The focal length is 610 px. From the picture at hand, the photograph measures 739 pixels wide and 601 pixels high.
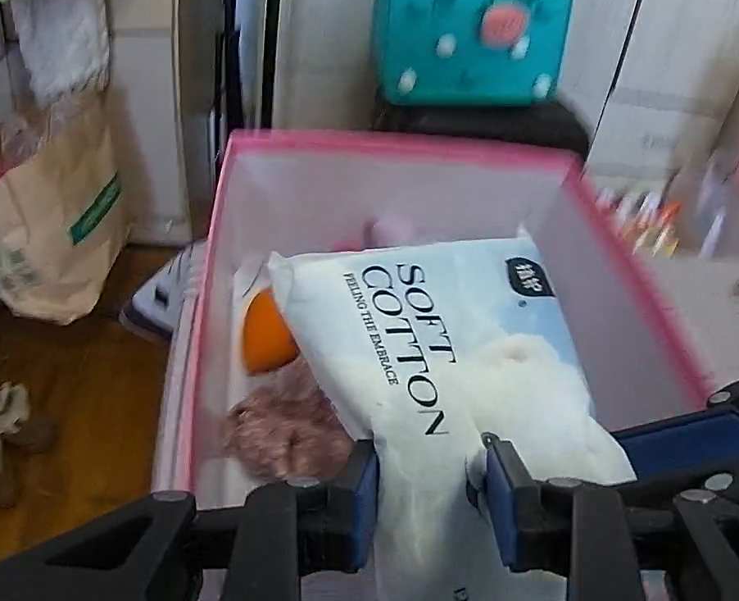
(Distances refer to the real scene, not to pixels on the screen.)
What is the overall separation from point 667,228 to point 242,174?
1.22 meters

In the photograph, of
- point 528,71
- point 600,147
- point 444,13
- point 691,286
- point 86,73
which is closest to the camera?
point 691,286

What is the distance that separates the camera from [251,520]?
9.0 centimetres

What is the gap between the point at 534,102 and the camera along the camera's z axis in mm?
959

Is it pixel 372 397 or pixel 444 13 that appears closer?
pixel 372 397

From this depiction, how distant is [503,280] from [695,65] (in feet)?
4.05

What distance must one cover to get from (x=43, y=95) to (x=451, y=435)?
110.0cm

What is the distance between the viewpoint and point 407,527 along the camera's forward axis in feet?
0.46

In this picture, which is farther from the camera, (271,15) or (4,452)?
(4,452)

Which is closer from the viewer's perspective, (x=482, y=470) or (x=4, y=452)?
(x=482, y=470)

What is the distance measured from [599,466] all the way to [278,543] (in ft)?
0.34

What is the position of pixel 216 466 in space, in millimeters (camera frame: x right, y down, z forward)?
(-62, 65, 234)

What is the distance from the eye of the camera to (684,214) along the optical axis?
1.28 m

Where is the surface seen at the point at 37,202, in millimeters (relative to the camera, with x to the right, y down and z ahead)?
(-534, -156, 868)

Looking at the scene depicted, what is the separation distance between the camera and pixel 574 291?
0.34 m

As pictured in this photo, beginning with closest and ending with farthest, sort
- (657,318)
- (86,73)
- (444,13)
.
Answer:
(657,318) < (444,13) < (86,73)

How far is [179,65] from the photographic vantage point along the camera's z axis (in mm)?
1115

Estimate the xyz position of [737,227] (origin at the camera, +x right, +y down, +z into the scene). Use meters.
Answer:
(0.809, -0.168, 1.173)

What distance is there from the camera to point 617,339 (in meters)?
0.29

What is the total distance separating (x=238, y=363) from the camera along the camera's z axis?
0.34 metres

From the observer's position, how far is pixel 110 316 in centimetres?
124.1

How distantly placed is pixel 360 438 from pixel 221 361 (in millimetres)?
150

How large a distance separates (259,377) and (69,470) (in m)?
0.84
